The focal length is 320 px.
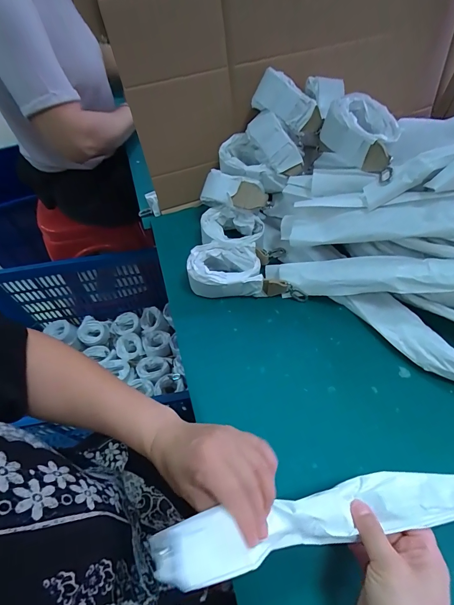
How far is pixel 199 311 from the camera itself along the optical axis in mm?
482

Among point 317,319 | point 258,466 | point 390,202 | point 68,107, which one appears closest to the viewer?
point 258,466

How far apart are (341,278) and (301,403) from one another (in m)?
0.177

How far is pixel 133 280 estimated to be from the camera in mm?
1097

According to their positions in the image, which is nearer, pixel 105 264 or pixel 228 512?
pixel 228 512

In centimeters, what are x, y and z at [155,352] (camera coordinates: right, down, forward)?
(-24.9, 17.6, 112.3)

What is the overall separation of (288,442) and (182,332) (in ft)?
0.681

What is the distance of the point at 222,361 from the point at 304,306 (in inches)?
5.81

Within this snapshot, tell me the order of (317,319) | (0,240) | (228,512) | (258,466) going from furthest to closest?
(0,240), (317,319), (258,466), (228,512)

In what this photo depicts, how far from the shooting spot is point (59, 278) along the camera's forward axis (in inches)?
41.11

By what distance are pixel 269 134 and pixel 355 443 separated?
449 millimetres

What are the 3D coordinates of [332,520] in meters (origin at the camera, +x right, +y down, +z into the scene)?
(0.093, 0.193, 0.282)

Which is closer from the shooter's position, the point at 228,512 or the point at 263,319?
the point at 228,512

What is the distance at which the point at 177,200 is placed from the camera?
0.636 metres

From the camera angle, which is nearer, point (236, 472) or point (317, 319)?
point (236, 472)

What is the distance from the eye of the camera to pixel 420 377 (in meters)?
0.409

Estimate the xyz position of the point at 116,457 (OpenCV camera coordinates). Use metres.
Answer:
(-0.153, 0.215, 0.446)

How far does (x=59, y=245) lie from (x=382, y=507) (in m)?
1.071

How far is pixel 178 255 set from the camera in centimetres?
54.6

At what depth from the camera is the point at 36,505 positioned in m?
0.204

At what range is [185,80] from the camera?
0.483 m

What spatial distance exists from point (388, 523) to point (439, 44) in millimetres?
773

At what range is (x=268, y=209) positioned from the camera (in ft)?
1.724
